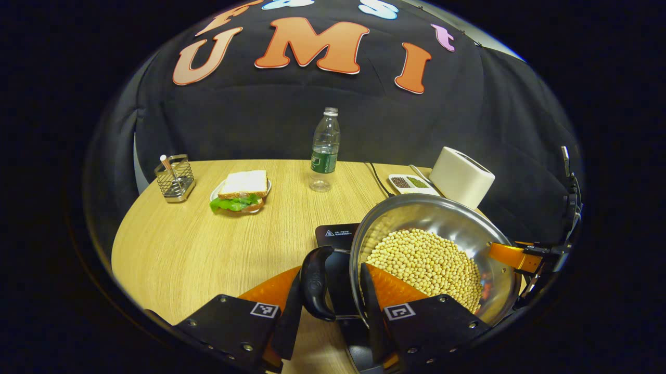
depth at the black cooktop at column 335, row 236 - 25.3 cm
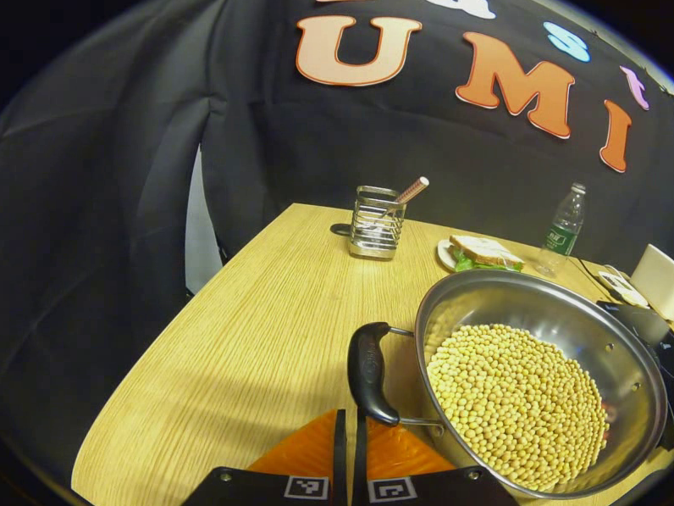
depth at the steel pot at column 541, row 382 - 17.9 cm
